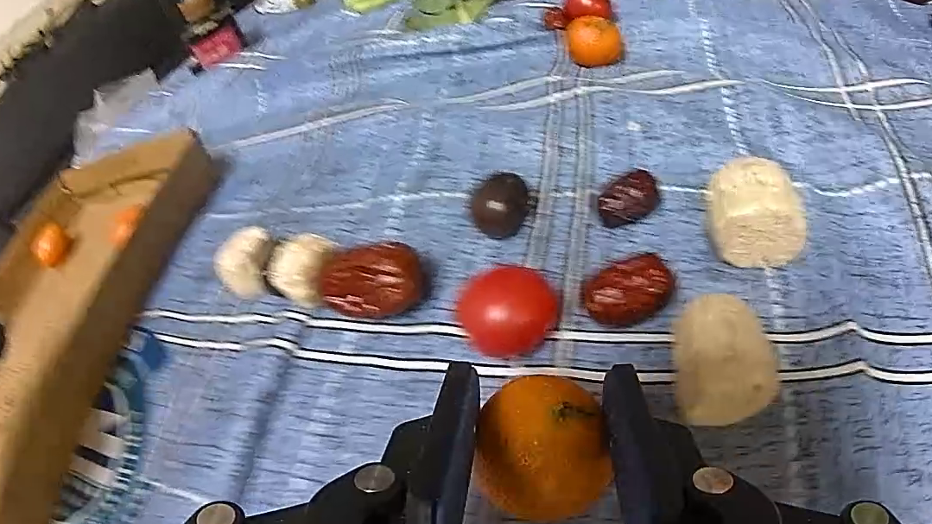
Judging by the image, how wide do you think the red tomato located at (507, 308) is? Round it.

roughly 3 centimetres

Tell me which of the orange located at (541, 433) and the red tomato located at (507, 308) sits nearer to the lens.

Should be the orange.

